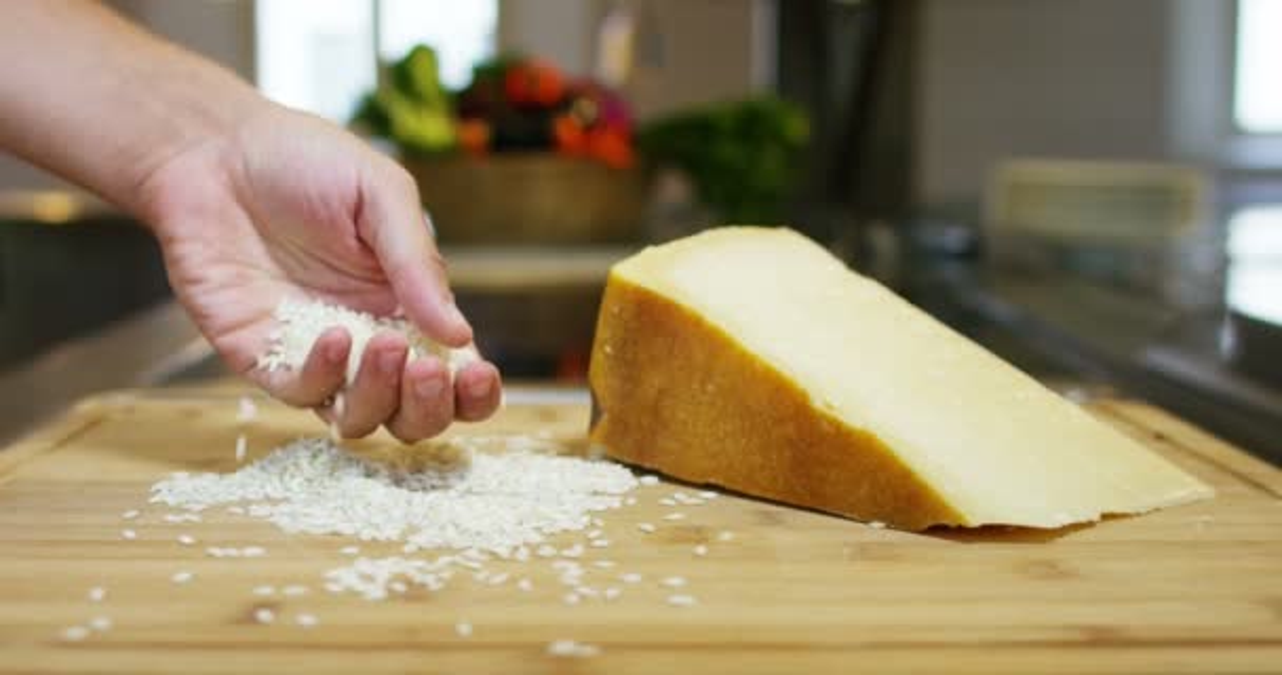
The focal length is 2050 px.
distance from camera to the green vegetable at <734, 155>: 218 centimeters
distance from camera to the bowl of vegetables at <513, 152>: 219 centimeters
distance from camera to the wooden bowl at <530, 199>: 218 centimeters
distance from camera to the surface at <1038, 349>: 155 centimeters
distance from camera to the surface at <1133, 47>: 191 centimeters
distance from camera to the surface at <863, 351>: 125 centimeters
